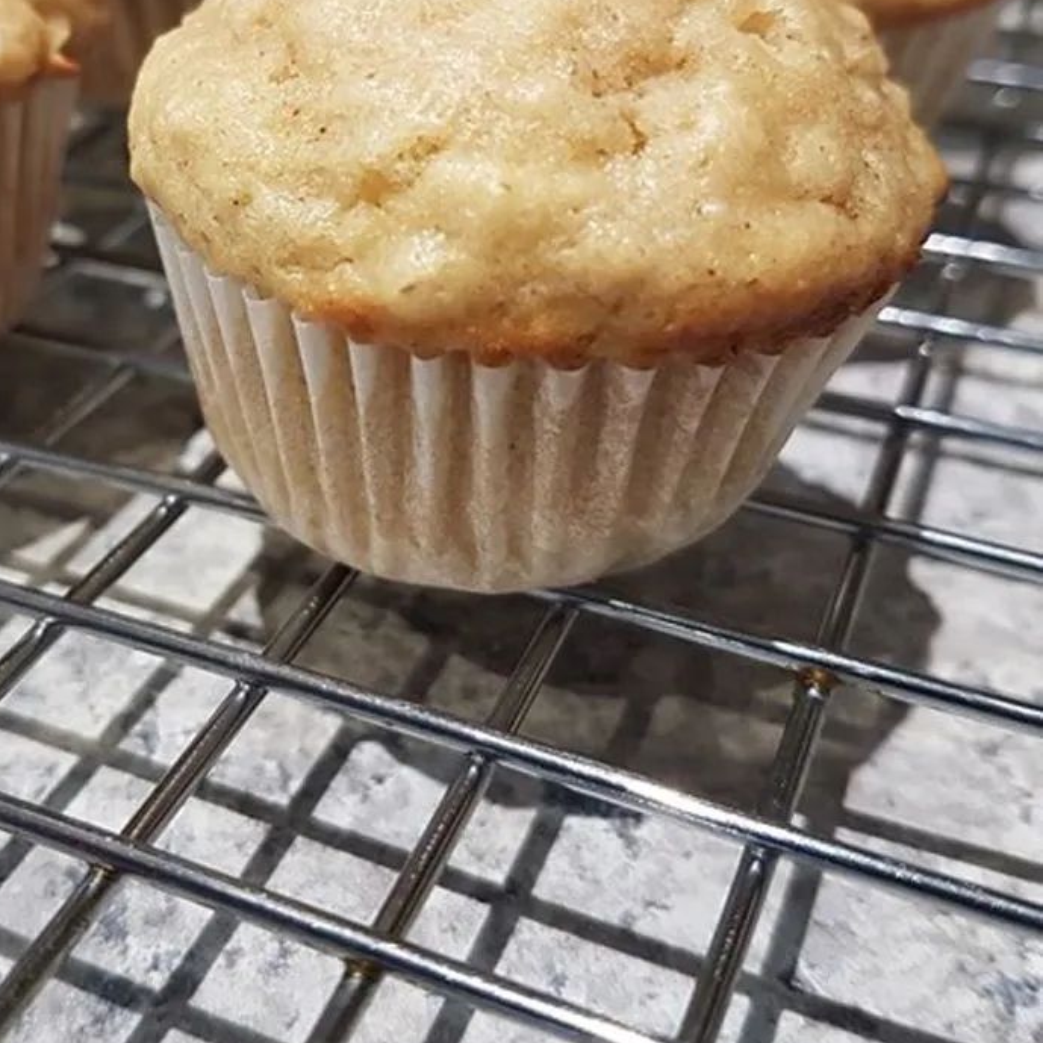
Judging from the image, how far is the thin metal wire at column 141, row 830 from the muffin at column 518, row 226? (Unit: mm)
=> 58
